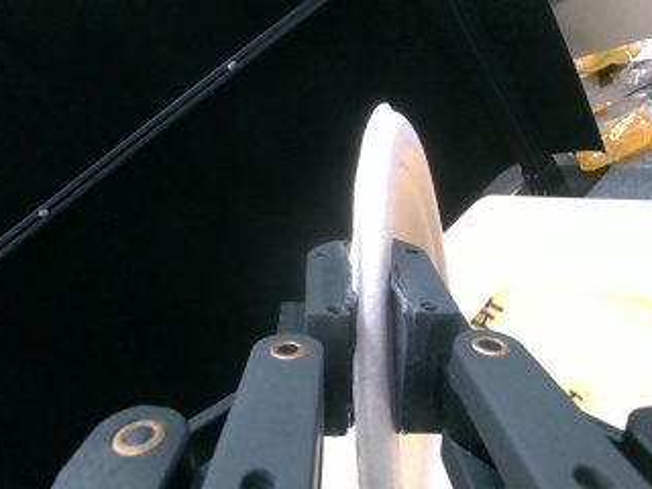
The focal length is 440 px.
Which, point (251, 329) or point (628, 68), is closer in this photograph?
point (251, 329)

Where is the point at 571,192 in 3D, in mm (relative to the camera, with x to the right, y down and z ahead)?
(896, -190, 1620)

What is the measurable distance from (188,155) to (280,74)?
1.154ft

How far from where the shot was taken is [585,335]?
0.938 feet

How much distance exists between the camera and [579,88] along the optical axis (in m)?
1.315

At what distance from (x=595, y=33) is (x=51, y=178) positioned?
1801mm

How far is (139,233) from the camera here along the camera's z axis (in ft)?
3.911

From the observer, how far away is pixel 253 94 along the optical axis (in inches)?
49.13

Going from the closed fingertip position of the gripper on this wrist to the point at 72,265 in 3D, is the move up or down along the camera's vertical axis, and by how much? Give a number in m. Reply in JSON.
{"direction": "down", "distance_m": 0.049}

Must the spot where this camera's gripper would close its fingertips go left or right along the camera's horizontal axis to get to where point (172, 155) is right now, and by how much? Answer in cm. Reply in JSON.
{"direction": "left", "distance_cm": 42.3}

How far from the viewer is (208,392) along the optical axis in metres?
1.351

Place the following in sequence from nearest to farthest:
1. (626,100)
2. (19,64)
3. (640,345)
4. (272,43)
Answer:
(640,345)
(19,64)
(272,43)
(626,100)

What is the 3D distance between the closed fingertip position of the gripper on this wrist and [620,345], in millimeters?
228

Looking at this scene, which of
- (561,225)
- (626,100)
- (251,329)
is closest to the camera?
(561,225)

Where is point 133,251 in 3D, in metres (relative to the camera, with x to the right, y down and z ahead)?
(-0.524, 0.019, 1.195)

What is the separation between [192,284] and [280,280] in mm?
263

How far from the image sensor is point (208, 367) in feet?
4.386

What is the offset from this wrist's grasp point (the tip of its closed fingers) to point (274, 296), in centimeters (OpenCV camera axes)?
(-16.9, 15.4, 126.2)

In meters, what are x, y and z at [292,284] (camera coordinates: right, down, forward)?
(-0.106, 0.125, 1.392)

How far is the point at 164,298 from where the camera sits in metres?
1.249

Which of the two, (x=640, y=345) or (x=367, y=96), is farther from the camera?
(x=367, y=96)

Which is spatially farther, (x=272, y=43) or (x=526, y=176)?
(x=526, y=176)

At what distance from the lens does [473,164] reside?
5.244 feet

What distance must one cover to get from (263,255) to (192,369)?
40.2 cm

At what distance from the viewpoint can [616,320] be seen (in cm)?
25.9

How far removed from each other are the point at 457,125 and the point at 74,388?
4.729 ft

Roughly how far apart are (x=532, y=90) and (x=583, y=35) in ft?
1.364
